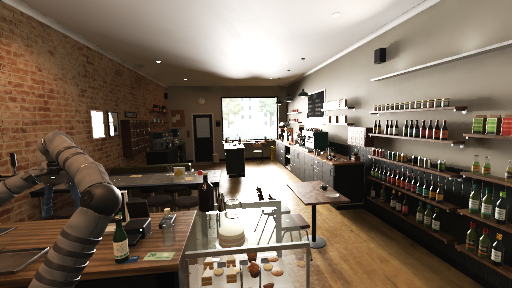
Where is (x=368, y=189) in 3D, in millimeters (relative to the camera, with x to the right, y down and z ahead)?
(2070, 837, 4263)

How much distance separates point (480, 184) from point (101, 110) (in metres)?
5.736

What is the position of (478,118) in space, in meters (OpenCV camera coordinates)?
(2.154, -0.247, 2.243)

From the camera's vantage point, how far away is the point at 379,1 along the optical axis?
2.852 metres

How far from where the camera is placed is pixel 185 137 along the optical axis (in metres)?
9.624

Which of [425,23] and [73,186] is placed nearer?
[73,186]

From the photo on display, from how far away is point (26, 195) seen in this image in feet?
8.964

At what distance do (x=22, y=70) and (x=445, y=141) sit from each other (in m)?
4.924

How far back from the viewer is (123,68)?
544.5 centimetres

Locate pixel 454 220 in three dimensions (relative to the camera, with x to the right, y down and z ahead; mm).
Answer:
(2265, 873, 2644)

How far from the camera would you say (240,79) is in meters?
8.172

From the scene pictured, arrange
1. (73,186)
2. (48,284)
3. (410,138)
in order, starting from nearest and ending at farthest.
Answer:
(48,284), (73,186), (410,138)

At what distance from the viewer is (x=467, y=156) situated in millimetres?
2476

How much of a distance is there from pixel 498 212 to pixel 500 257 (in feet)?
1.367

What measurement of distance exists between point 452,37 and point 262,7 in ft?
7.256

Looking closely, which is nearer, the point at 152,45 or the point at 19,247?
the point at 19,247

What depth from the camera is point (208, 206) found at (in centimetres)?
169.8

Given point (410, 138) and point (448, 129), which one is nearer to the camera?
point (448, 129)

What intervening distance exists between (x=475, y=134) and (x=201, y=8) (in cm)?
332.2

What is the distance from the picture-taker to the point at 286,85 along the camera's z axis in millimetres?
9666

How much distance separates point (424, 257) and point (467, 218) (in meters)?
0.727

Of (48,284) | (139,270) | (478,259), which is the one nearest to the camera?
(48,284)

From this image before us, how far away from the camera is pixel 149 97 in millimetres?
7226
